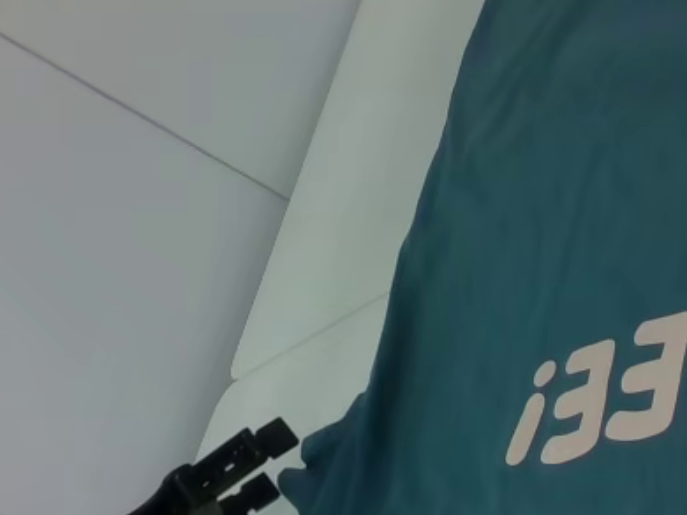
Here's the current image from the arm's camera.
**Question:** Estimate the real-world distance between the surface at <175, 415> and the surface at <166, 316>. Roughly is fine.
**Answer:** roughly 9 cm

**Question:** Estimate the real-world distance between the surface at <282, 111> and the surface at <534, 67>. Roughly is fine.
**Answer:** roughly 46 cm

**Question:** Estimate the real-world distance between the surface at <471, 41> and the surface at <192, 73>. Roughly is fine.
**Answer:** roughly 36 cm

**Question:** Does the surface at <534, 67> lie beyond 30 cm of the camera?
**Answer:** yep

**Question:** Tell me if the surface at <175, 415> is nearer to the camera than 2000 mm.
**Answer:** yep

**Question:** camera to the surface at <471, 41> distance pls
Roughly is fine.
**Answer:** roughly 77 cm

